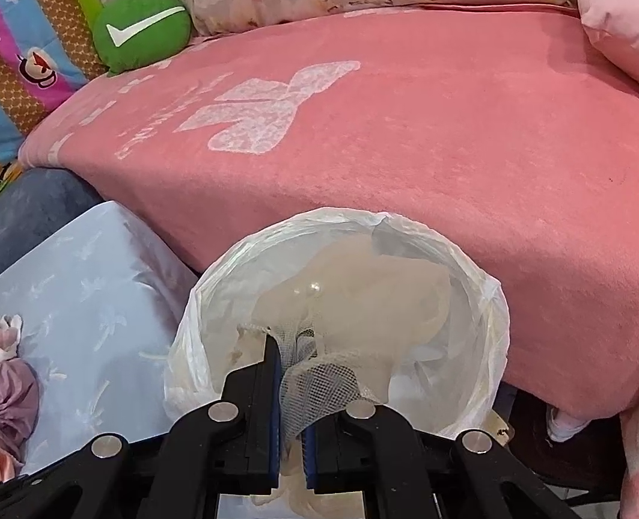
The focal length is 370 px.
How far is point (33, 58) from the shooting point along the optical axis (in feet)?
2.508

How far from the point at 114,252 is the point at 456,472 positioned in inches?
18.03

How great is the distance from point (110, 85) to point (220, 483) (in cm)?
123.4

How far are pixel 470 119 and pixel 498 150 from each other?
0.063 meters

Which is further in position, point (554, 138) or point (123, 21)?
point (123, 21)

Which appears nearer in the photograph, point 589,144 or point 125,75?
point 589,144

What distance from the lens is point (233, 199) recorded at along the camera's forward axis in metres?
0.416

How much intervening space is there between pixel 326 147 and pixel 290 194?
6.8 centimetres

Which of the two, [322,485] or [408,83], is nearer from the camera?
[322,485]

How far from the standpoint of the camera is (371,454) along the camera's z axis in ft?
0.230

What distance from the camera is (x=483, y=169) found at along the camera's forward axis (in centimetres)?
30.6

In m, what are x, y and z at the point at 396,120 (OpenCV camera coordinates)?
(0.088, -0.154, 0.392)

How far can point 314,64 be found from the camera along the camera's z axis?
1.867ft

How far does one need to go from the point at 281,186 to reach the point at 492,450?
33.4 centimetres

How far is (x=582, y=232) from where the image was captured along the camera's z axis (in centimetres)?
23.9

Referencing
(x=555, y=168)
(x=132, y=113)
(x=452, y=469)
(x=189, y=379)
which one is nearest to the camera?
(x=452, y=469)

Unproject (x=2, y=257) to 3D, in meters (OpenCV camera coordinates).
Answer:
(-0.683, 0.002, 0.593)

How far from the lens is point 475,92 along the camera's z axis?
39.4 centimetres

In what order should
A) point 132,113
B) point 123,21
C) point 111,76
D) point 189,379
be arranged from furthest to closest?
1. point 111,76
2. point 123,21
3. point 132,113
4. point 189,379

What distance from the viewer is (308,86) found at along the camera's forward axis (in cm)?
50.7

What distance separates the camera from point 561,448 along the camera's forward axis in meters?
0.367

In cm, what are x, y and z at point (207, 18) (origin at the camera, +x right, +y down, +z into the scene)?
(-35.1, -78.3, 98.9)

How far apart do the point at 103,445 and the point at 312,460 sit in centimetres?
4.5
